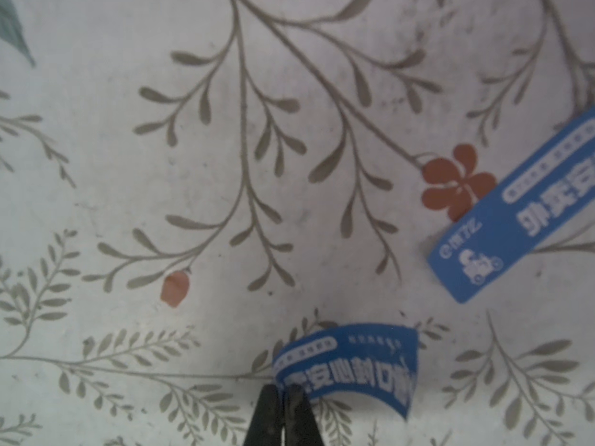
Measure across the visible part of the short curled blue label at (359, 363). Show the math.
True size ≈ 4.1 cm
Endpoints: (283, 349), (417, 374)
Size in pixels = sqrt((417 - 283)^2 + (374 - 349)^2) = 136 px
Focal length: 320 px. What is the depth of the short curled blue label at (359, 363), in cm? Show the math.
Depth = focal length * true size / size in pixels = 320 * 4.1 / 136 = 9.6 cm
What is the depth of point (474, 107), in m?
0.078
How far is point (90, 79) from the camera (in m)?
0.079
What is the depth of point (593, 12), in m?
0.073
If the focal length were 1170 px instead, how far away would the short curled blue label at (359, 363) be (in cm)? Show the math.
Depth = focal length * true size / size in pixels = 1170 * 4.1 / 136 = 35.3 cm
